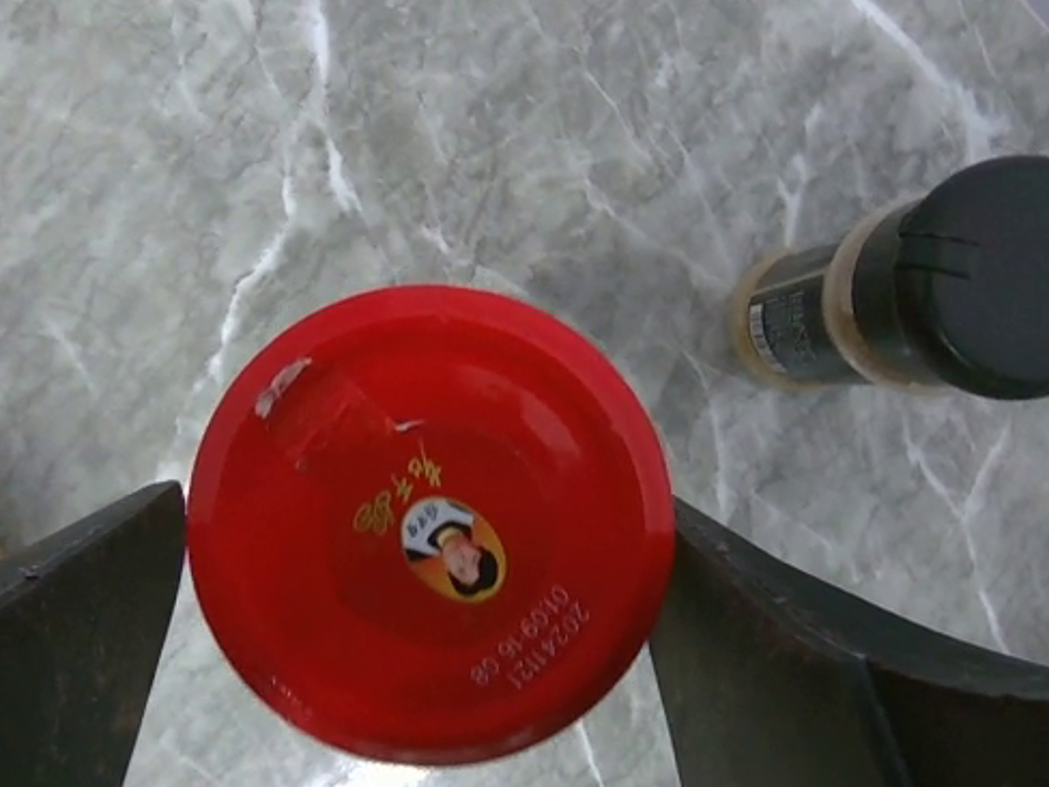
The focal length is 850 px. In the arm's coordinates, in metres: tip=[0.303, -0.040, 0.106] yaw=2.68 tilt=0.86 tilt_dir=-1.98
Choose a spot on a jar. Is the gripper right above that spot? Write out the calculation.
Jar: pixel (433, 521)
Going straight down, the gripper lands at: (402, 509)
Gap right in the image ≈ 0.008 m
Gap up in the image ≈ 0.004 m
Image right, in the arm's axes = (cos(yaw), sin(yaw)) = (cos(2.68), sin(2.68)) = (-0.895, 0.445)
Image up, in the arm's axes = (-sin(yaw), cos(yaw)) = (-0.445, -0.895)
Move = gap right * image right + gap up * image up = 0.008 * (-0.895, 0.445) + 0.004 * (-0.445, -0.895) = (-0.009, 0.000) m
Goal = tip + move = (0.303, -0.040) + (-0.009, 0.000) = (0.294, -0.040) m
Length of the move = sqrt((-0.009)^2 + 0.000^2) = 0.009 m
Lined up (within 0.02 m)? 0.009 < 0.02, so yes
